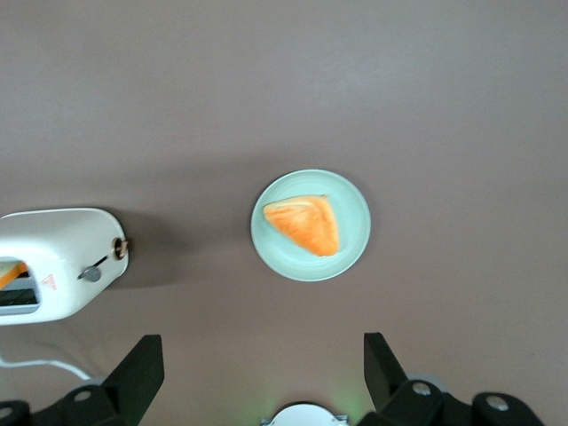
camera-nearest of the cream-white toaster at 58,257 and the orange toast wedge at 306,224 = cream-white toaster
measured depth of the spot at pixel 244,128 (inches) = 22
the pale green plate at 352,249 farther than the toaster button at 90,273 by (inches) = 5
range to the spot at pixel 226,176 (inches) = 23
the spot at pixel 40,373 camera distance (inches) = 28
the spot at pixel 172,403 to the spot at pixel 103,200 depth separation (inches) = 5
